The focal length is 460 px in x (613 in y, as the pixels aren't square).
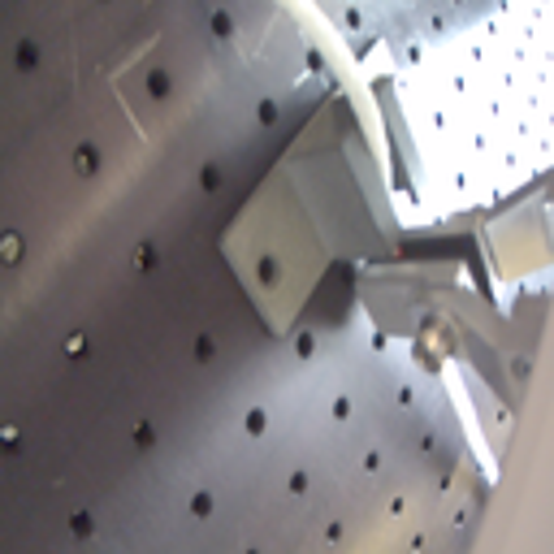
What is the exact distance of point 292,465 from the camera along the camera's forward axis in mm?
143

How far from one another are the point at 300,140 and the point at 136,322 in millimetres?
64

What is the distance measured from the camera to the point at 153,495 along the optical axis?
0.380 feet

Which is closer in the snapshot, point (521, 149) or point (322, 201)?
point (322, 201)

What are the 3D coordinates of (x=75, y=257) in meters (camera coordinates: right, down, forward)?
(-0.050, -0.004, 0.103)

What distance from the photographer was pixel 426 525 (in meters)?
0.189

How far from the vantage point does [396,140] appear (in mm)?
125

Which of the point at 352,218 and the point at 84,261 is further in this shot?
the point at 352,218

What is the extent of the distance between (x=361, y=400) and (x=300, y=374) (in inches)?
1.17

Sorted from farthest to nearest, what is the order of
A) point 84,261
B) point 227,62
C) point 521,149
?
1. point 521,149
2. point 227,62
3. point 84,261

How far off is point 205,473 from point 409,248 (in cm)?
7.7

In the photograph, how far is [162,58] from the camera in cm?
11.3

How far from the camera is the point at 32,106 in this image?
0.095 meters

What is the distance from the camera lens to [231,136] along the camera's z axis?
127 mm

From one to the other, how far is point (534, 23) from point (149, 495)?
0.295 metres

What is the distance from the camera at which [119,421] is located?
11.0 cm

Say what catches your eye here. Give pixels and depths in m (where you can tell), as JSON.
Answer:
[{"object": "cable", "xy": [374, 110]}, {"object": "grey bracket", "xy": [305, 218], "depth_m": 0.139}]

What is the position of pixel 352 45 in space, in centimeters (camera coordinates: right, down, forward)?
(2.5, -6.3, 15.3)
